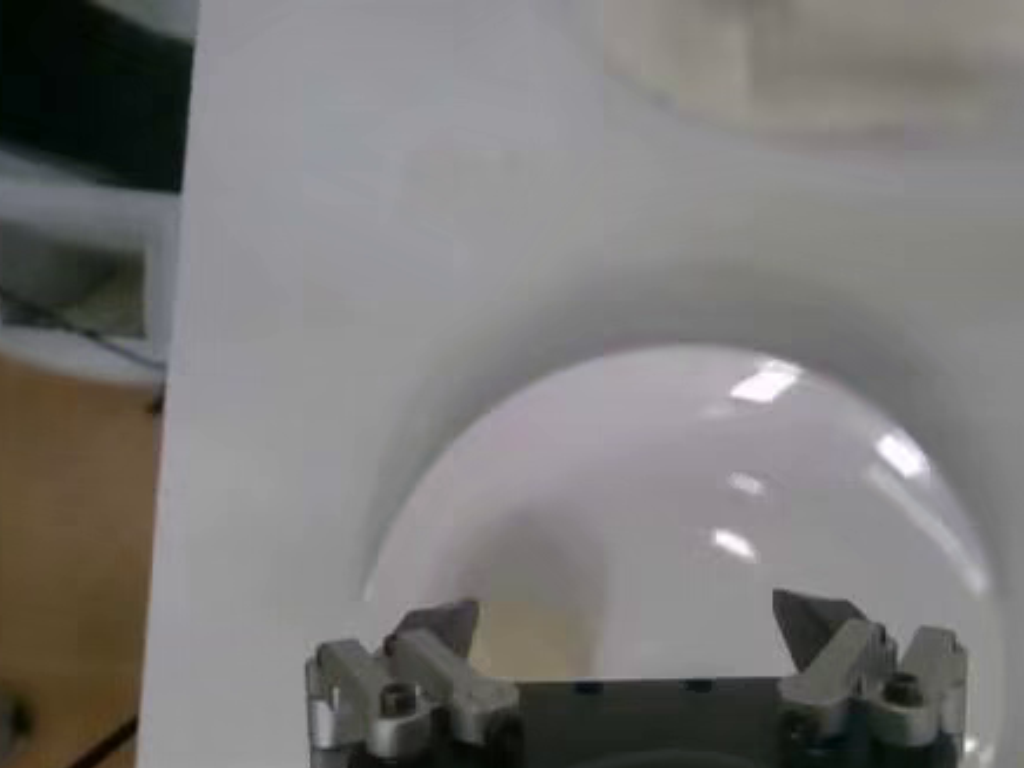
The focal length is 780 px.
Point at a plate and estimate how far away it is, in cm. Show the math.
Location: (675, 517)
Opposite edges: (420, 480), (990, 574)
Apparent size = √((990 − 420)² + (574 − 480)²) = 578 px
Real size ≈ 28.4 cm
Depth = focal length × real size / apparent size = 780 × 28.4 / 578 = 38.3 cm
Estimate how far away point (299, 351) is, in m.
0.39
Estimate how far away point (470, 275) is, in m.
0.39
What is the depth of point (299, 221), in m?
0.39
